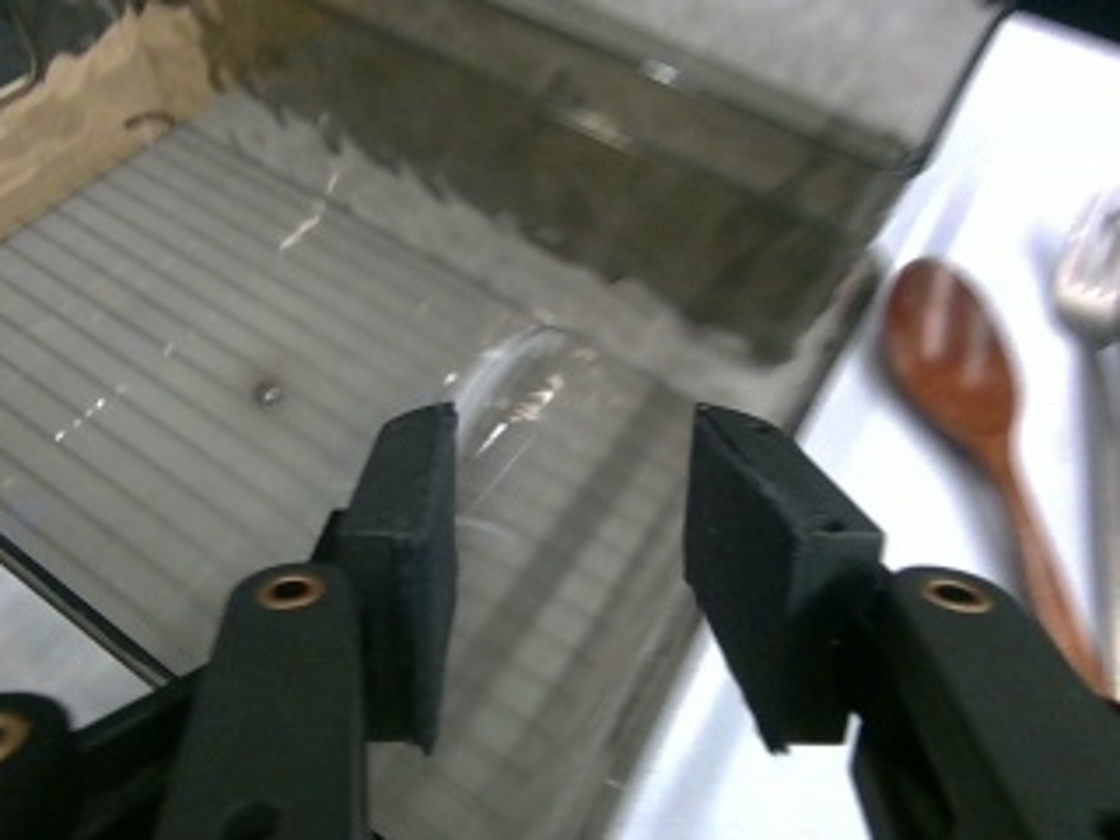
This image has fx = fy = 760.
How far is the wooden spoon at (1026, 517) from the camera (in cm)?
21.7
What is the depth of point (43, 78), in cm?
24.8
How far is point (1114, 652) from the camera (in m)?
0.200
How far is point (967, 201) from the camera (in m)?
0.298
